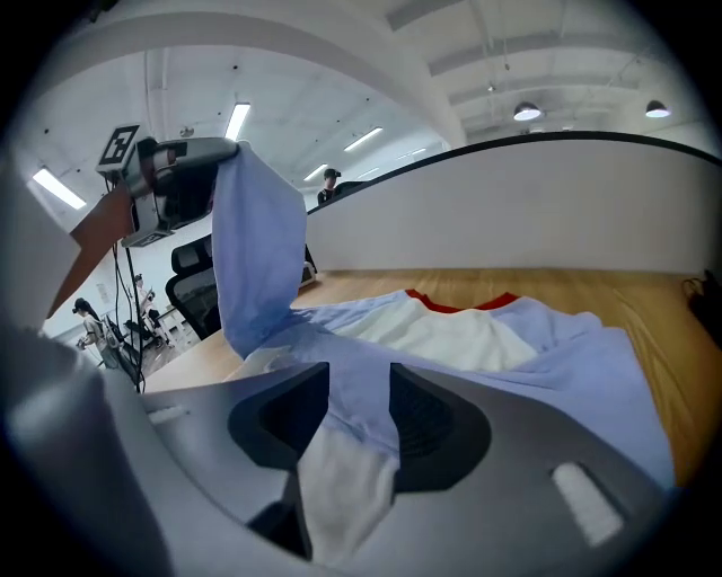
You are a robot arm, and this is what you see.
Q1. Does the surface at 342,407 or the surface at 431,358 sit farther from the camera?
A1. surface at 431,358

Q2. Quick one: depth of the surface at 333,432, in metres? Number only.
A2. 0.118

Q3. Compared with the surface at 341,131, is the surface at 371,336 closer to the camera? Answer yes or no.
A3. Yes.

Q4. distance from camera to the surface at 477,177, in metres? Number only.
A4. 0.251

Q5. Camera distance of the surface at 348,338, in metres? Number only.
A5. 0.230

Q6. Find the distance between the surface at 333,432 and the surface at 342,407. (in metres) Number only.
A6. 0.024

